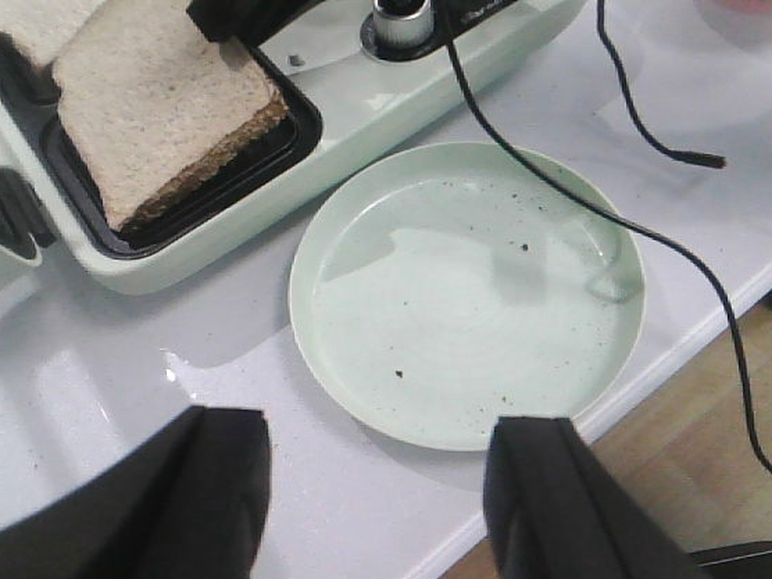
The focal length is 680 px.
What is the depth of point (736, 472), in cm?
103.6
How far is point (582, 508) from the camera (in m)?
0.09
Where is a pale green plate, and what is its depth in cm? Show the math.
Pixel: (460, 299)
Edge pixels: (318, 211), (598, 395)
Apparent size = √((598 - 318)² + (395 - 211)²) = 335 px
Actual size ≈ 18.2 cm
Distance = focal length · actual size / apparent size = 680 · 18.2 / 335 = 36.9 cm
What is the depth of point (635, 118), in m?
0.42
